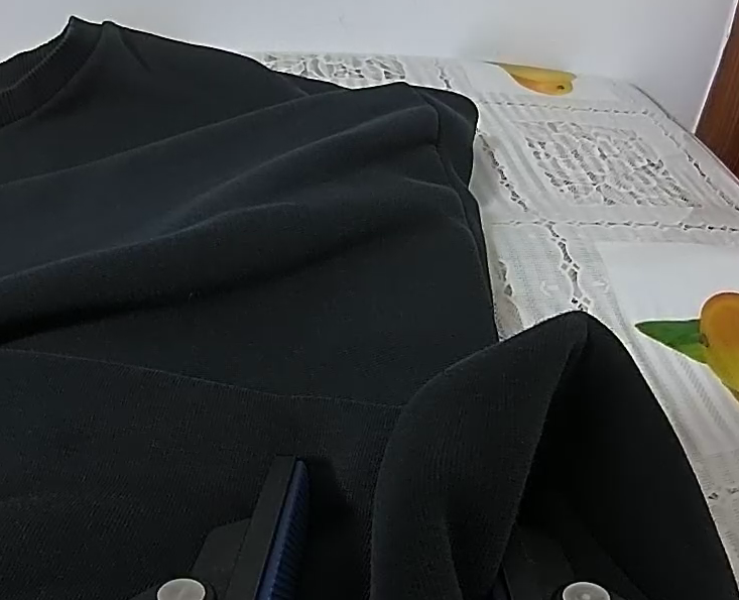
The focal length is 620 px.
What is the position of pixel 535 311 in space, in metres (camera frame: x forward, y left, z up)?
(0.208, -0.057, -0.004)

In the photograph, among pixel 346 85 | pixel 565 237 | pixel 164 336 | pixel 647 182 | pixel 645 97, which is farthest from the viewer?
pixel 645 97

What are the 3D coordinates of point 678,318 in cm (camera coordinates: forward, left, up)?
(21.2, -11.5, -0.6)

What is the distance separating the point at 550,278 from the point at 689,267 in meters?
0.069

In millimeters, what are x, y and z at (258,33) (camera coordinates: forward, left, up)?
(348, 67, 161)

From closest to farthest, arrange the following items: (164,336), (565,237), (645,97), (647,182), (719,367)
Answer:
(164,336), (719,367), (565,237), (647,182), (645,97)

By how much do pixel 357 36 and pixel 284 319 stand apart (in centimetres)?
26.3

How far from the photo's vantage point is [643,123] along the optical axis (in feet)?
1.112

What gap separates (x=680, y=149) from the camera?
1.048 feet

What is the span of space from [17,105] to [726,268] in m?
0.326

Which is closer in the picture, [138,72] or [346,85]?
[138,72]

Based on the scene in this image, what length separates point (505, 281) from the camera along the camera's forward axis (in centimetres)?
21.8

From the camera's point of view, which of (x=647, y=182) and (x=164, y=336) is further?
(x=647, y=182)

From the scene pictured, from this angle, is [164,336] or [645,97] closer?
[164,336]

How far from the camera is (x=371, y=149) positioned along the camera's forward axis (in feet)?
0.678

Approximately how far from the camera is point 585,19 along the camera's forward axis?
14.57 inches

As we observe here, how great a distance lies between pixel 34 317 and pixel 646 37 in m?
0.414

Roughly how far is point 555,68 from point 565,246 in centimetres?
21.4

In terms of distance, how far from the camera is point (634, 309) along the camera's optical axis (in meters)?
0.213

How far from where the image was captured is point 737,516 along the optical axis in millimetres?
152

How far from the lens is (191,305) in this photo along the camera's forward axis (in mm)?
159

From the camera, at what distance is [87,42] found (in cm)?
26.0

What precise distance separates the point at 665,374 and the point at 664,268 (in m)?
0.060
